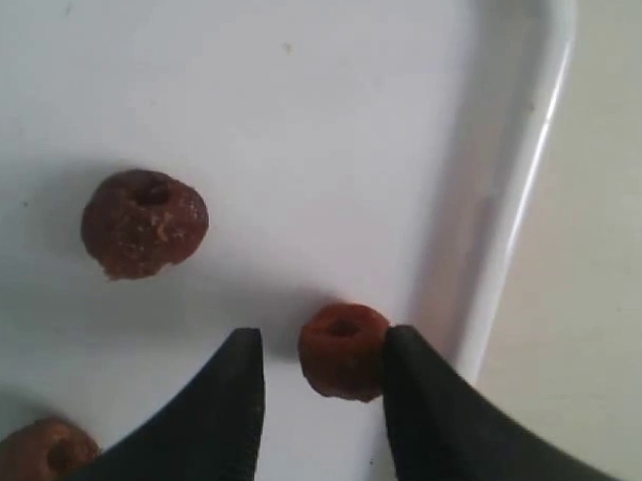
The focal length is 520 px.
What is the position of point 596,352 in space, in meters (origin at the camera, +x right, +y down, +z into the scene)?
(0.078, 0.032, 0.151)

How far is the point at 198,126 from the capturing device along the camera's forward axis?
131 mm

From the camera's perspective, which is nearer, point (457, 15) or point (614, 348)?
point (457, 15)

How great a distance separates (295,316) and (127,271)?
0.05m

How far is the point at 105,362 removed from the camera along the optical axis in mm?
147

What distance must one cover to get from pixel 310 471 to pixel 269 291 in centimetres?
5.9

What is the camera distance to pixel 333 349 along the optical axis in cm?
12.8

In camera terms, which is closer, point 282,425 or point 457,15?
point 457,15

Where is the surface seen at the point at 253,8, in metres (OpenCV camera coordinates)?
(-0.016, -0.056, 0.124)

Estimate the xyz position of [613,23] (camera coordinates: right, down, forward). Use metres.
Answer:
(0.071, -0.053, 0.126)

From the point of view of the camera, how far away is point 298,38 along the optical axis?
0.13 metres

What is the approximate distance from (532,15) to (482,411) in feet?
0.31

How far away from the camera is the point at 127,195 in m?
0.12

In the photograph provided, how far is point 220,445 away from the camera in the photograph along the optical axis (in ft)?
0.25

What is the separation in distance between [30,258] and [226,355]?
0.07m

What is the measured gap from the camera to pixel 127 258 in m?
0.12

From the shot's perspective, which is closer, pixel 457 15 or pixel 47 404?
pixel 457 15

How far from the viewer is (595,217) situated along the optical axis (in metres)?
0.14

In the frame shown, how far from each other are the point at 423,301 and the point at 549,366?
0.04 m

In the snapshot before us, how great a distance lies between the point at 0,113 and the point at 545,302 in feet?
0.50

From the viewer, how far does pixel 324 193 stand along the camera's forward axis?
0.14 metres
